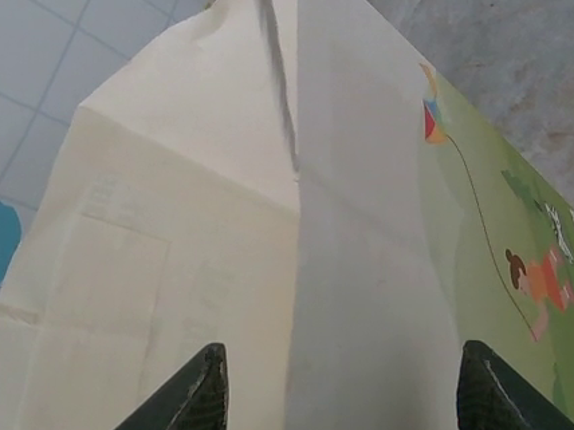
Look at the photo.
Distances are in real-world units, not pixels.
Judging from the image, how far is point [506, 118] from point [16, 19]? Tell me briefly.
Around 17 inches, point to point.
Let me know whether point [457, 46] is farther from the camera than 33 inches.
no
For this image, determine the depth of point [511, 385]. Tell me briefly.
3 inches.
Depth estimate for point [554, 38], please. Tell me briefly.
The camera is 14 inches from point [554, 38].
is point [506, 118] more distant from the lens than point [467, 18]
no
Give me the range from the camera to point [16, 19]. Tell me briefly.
19 inches, roughly.
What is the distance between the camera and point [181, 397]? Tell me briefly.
Point [181, 397] sits about 3 inches away.
